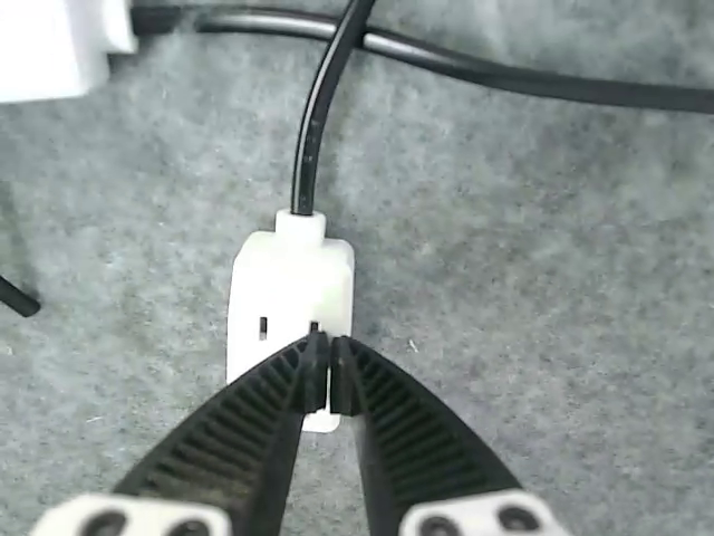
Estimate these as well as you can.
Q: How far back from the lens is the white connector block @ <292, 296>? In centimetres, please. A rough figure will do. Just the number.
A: 13
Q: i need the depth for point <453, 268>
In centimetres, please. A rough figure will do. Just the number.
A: 14
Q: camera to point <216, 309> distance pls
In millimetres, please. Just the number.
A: 144
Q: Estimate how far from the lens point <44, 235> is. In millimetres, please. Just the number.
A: 131
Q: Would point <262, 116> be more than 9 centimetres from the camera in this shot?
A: yes
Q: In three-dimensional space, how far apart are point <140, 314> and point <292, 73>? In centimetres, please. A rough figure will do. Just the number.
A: 8
